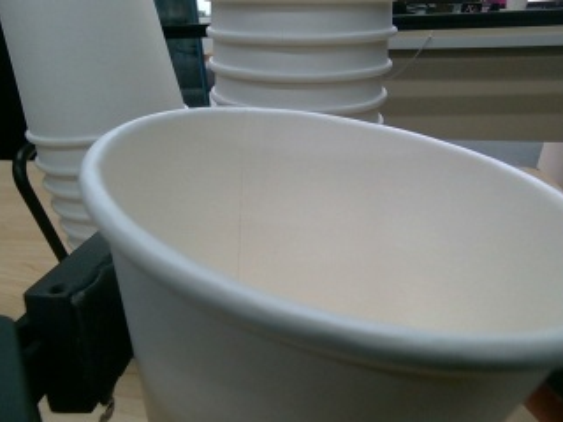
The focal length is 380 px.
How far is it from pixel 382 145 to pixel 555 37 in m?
1.622

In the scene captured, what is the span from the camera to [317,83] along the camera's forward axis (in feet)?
0.506

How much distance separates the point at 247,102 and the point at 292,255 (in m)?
0.084

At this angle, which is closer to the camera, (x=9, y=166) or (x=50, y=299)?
(x=50, y=299)

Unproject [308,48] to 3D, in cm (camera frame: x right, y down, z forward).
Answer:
(1.1, -6.3, 14.8)

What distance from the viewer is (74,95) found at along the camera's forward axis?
0.582 ft

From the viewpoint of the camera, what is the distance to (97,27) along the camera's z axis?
17.2 centimetres

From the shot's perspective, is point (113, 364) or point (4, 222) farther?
point (4, 222)

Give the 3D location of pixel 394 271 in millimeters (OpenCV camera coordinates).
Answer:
(30, 16, 102)

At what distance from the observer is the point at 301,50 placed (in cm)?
14.8

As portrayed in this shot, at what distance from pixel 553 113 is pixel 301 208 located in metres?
1.733

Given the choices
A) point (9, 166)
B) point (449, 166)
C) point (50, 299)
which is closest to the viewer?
point (50, 299)

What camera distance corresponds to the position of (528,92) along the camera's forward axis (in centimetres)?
142.4

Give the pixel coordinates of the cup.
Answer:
[354,291]

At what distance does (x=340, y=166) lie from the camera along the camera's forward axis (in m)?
0.104

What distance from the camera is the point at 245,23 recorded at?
15.1 centimetres

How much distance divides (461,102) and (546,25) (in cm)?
47.8

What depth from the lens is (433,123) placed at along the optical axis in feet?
5.051
